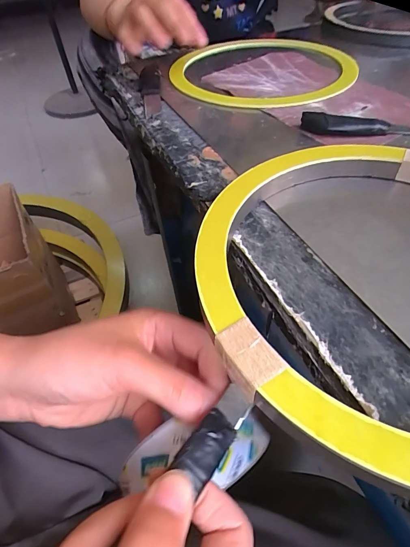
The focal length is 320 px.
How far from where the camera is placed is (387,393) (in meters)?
0.15

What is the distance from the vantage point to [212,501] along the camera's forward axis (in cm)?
13.7

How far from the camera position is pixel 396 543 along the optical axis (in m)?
0.29

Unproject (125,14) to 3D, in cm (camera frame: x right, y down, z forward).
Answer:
(-8.8, -28.7, 35.8)

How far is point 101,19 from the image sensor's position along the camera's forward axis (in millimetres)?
512

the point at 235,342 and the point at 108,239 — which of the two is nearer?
the point at 235,342

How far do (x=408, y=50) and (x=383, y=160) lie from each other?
12.20 inches

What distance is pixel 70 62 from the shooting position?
5.703 feet

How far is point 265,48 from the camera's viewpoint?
446mm

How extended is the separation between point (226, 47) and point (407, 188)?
0.34 metres

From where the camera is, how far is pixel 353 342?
0.17 metres

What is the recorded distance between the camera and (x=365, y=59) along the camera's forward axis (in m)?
0.43

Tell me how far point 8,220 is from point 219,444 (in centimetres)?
85.9

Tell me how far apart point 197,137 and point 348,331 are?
8.63 inches

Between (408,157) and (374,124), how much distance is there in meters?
0.06

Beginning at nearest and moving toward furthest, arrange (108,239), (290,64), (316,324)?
(316,324), (290,64), (108,239)

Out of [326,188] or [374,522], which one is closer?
[326,188]

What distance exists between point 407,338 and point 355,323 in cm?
2.5

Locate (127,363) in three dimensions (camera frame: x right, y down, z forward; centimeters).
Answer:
(-4.0, 4.6, 16.6)

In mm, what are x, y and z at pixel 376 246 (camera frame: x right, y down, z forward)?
(108, -17, 204)

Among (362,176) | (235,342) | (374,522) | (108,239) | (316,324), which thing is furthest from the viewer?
(108,239)

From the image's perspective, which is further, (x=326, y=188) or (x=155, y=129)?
(x=155, y=129)

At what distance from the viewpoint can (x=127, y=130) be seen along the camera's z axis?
585 mm
